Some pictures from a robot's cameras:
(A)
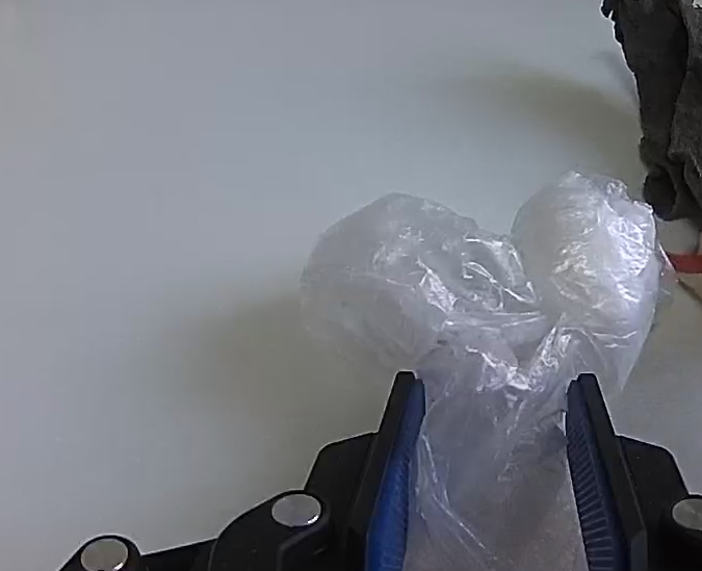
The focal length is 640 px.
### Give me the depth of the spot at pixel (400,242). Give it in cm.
Around 12.5 cm

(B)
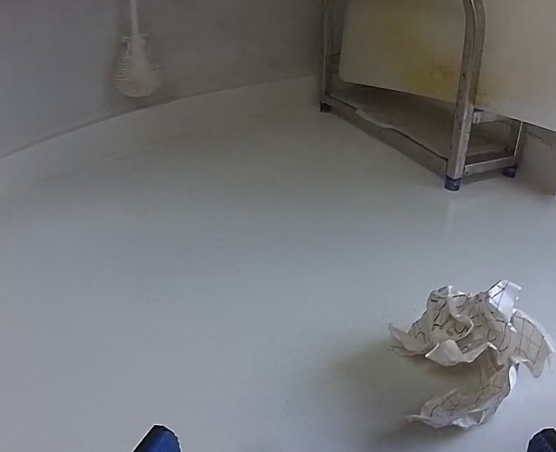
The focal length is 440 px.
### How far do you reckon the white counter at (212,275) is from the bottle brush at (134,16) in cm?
Around 27.5 cm

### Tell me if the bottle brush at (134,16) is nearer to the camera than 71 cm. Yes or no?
Yes

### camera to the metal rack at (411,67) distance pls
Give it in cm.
Around 33.7 cm

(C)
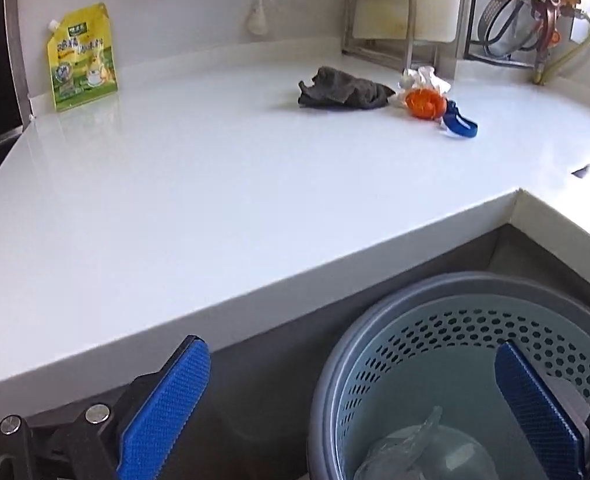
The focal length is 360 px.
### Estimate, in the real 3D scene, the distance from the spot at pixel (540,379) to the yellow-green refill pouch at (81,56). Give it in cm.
Around 71.1 cm

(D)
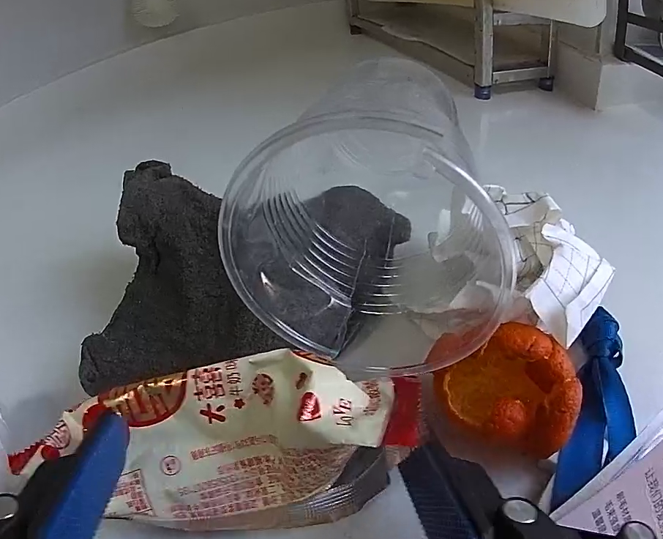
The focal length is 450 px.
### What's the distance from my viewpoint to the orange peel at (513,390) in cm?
Around 11.4 cm

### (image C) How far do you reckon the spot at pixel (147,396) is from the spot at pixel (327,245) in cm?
Around 14.1 cm

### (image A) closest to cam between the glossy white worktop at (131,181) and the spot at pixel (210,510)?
The spot at pixel (210,510)

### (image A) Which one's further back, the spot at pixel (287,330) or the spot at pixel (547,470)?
The spot at pixel (287,330)

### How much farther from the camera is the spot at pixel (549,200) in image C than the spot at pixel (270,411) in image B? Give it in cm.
6.8 cm

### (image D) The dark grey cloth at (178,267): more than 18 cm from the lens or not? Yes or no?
No

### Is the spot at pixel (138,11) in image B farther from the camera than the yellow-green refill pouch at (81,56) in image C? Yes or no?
No

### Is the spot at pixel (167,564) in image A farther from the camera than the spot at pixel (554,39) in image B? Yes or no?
No

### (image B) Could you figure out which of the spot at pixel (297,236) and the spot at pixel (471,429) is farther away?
The spot at pixel (297,236)

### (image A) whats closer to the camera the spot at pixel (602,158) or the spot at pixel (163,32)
The spot at pixel (602,158)

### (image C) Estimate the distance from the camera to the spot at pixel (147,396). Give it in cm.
Around 7.9 cm

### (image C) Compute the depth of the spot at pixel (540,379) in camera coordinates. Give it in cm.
Around 7.3 cm

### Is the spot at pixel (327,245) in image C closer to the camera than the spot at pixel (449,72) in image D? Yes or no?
Yes

